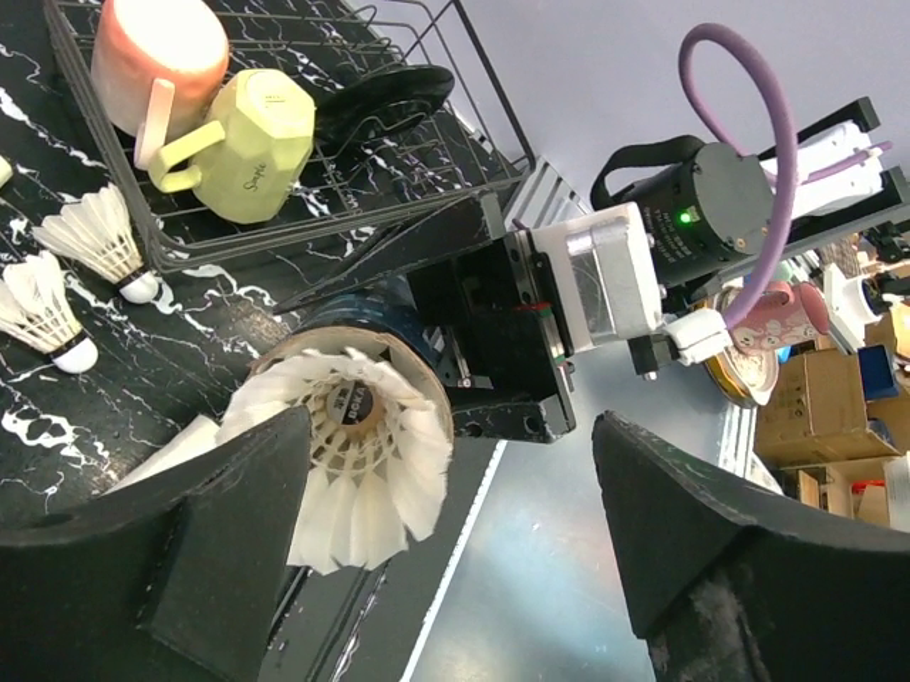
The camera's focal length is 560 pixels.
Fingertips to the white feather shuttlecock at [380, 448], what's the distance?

The distance from the fingertips to the white feather shuttlecock at [380, 448] is 4.1 cm.

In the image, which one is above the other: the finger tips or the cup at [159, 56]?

The cup at [159, 56] appears above the finger tips in the image.

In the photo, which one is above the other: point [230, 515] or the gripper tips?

In the photo, the gripper tips are above point [230, 515].

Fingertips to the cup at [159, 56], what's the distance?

The distance from the fingertips to the cup at [159, 56] is 38.3 cm.

